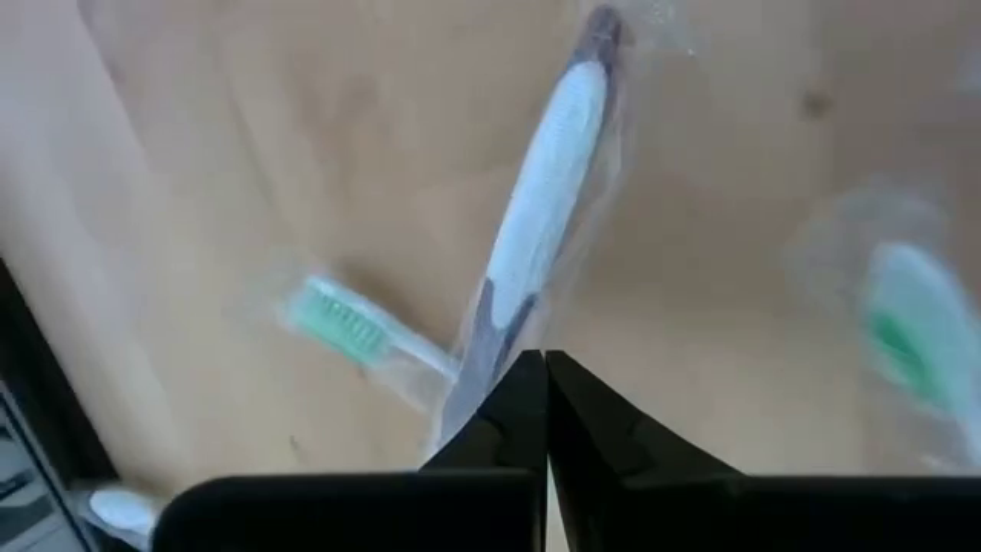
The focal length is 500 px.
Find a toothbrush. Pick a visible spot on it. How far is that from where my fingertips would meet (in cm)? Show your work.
Where the fingertips would meet: pixel (540, 367), depth ≈ 11.0 cm
Toothbrush: pixel (570, 124), depth ≈ 10.9 cm
Forward = object depth − fingertip depth = 10.9 − 11.0 = -0.1 cm
Right of the fingertips ≈ 0.7 cm
Down from the fingertips ≈ -5.3 cm
Total distance = √(forward² + right² + down²) = √((-0.1)² + 0.7² + (-5.3)²) = 5.3 cm
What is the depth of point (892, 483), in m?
0.035
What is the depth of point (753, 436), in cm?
12.2
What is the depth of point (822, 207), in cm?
10.0
